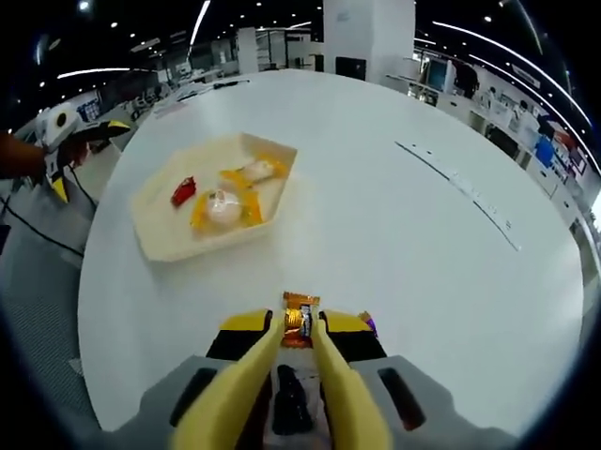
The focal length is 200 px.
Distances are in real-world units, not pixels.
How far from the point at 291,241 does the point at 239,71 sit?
21.686 feet

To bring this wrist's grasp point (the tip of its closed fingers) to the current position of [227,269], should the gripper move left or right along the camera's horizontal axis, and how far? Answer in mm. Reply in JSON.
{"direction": "left", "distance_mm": 73}

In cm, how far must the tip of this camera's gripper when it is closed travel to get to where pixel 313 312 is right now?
1.0

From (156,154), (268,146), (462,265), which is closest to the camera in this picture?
(462,265)

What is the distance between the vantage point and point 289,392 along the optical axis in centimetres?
9.1

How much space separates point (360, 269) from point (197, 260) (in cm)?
14.8

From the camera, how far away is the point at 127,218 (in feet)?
0.694

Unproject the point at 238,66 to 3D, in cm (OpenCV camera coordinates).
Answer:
(-181.8, -485.3, 436.3)

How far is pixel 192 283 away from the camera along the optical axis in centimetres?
15.4

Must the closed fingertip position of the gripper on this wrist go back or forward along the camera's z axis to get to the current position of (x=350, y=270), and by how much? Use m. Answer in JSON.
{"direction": "forward", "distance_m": 0.033}

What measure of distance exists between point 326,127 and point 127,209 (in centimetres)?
38.4

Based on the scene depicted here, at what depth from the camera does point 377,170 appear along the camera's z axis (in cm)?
25.5

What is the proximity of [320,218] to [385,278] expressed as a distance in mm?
87

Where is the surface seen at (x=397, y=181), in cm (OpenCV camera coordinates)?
(13.4, -6.0, 23.9)

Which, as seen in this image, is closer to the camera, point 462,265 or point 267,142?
point 462,265

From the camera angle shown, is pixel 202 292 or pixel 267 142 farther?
pixel 267 142

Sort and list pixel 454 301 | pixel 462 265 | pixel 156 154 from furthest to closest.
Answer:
1. pixel 156 154
2. pixel 462 265
3. pixel 454 301

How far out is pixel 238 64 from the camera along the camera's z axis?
4320 millimetres

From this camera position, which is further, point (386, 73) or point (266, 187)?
point (386, 73)

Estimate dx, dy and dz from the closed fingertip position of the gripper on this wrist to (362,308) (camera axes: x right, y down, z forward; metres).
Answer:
(0.038, 0.009, 0.010)

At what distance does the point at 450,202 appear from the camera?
21.3 cm

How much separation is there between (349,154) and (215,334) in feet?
0.942

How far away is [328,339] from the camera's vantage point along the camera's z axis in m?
0.075

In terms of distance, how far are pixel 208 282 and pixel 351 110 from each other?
503 mm

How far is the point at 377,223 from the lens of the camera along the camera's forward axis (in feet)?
0.633

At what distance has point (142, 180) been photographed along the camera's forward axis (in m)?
0.274

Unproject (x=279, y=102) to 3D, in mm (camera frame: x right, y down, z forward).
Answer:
(-54, -357, 494)
